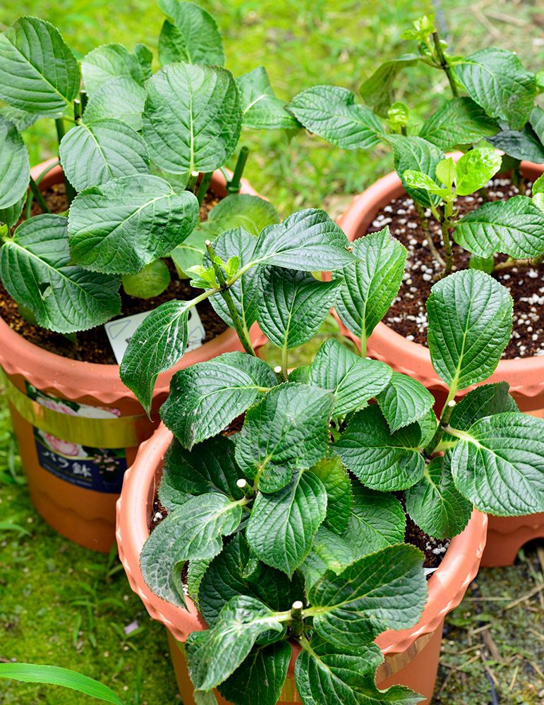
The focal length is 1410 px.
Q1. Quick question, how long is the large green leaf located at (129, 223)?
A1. 10.4 cm.

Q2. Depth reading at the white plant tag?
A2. 127.5 cm.

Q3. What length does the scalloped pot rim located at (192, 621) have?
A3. 27.4 cm.

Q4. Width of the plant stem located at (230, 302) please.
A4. 0.6 cm.

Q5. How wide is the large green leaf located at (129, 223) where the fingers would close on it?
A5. 7.3 cm.

